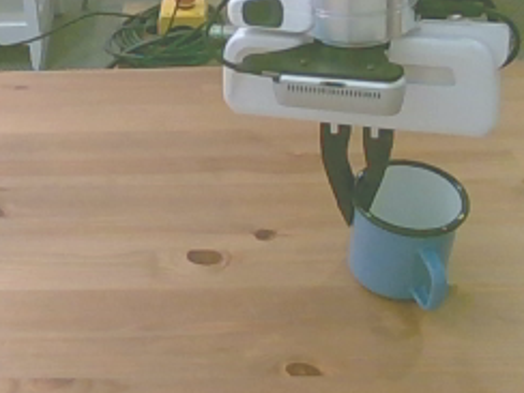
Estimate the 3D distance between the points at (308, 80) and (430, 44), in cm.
9.1
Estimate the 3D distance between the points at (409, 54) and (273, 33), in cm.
9.4
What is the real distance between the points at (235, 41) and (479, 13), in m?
0.17
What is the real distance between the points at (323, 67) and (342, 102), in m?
0.03
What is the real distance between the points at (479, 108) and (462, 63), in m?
0.04
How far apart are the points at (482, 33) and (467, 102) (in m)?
0.05
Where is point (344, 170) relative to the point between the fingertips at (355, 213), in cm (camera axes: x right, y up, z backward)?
-1.5, 3.6, 3.0
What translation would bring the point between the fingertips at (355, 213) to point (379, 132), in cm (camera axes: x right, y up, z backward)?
0.4, 6.6, 5.9
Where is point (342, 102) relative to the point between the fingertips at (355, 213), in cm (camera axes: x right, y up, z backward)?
-2.5, 8.8, 6.7
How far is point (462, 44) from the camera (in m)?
0.56
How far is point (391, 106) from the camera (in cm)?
59.8
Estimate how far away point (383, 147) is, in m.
0.62
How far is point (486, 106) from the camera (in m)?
0.57
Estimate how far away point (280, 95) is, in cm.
62.9
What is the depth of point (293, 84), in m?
0.62
